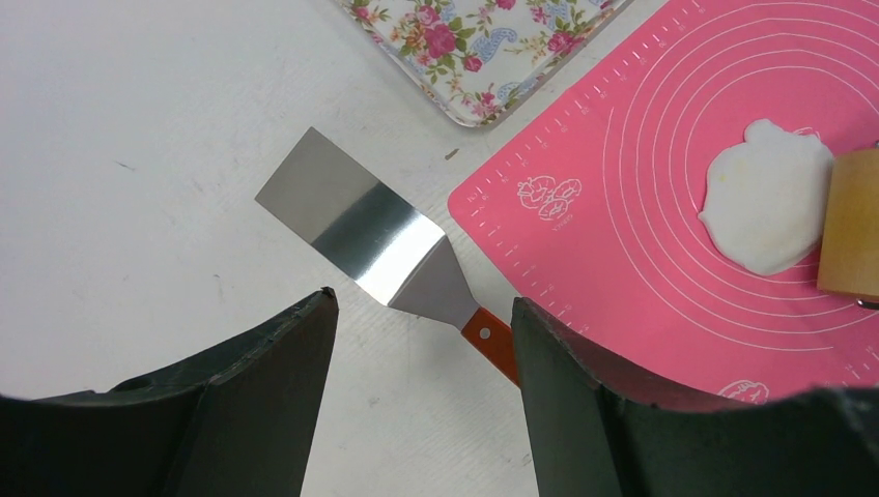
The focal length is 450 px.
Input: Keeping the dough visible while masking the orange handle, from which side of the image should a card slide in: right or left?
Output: Left
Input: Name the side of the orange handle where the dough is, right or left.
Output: Right
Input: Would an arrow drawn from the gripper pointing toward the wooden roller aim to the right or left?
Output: Right
